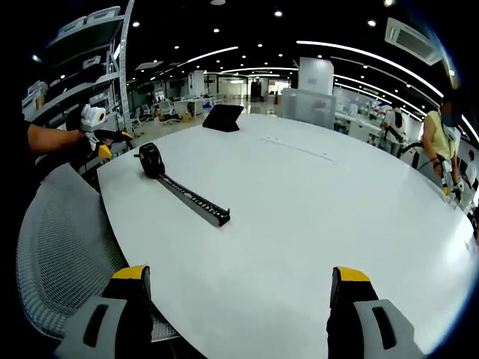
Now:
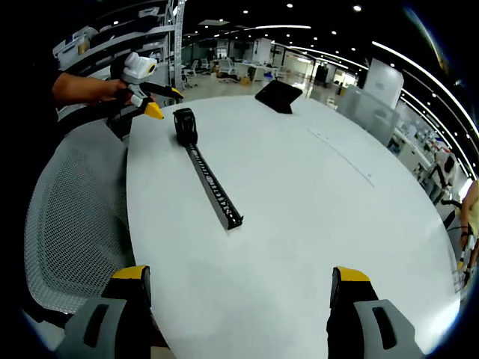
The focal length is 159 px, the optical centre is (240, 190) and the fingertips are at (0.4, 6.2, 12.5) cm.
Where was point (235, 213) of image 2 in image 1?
[221, 211]
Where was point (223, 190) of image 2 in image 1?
[203, 198]
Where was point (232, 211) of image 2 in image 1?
[217, 210]
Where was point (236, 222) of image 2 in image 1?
[224, 217]
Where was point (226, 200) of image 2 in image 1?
[208, 204]
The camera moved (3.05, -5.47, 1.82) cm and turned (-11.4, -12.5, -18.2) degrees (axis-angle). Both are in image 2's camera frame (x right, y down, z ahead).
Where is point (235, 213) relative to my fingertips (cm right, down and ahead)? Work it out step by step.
Same point in image 1: (221, 211)
Lens distortion: small
Corrected for the turn = (221, 211) rotated by (11.4, 12.5, 18.2) degrees = (255, 178)
Disparity in y = 178 − 213 = -35 px
Pixels from centre = 178 − 190 = -12 px
Depth = (focal length × move down − pixels from centre × move ahead) ÷ disparity = (159 × (-5.47) − (-12) × 1.82) ÷ (-35) = (-869.73 − (-21.84)) ÷ (-35) = -847.89 ÷ (-35) = 24.2 cm
Right of the camera = (x − centre x) × depth ÷ focal length = (235 − 240) × 24.2 ÷ 159 = -0.8 cm
Down from the camera = (y − centre y) × depth ÷ focal length = (213 − 190) × 24.2 ÷ 159 = 3.5 cm
From the fingertips = (right, down, depth) − fingertips = (-0.8, 3.5, 24.2) − (0.4, 6.2, 12.5) = (-1.2, -2.7, 11.7) cm
If I closed now, would that point be between the fingertips? no
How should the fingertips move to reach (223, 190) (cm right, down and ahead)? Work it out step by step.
Same point in image 1: (203, 198)
Lens distortion: small
Corrected for the turn = (203, 198) rotated by (11.4, 12.5, 18.2) degrees = (242, 160)
Disparity in y = 160 − 190 = -30 px
Pixels from centre = 160 − 190 = -30 px
Depth = (focal length × move down − pixels from centre × move ahead) ÷ disparity = (159 × (-5.47) − (-30) × 1.82) ÷ (-30) = (-869.73 − (-54.6)) ÷ (-30) = -815.13 ÷ (-30) = 27.2 cm
Right of the camera = (x − centre x) × depth ÷ focal length = (223 − 240) × 27.2 ÷ 159 = -2.9 cm
Down from the camera = (y − centre y) × depth ÷ focal length = (190 − 190) × 27.2 ÷ 159 = 0.0 cm
From the fingertips = (right, down, depth) − fingertips = (-2.9, 0.0, 27.2) − (0.4, 6.2, 12.5) = (-3.3, -6.2, 14.7) cm
If I closed now, would that point be between the fingertips? no
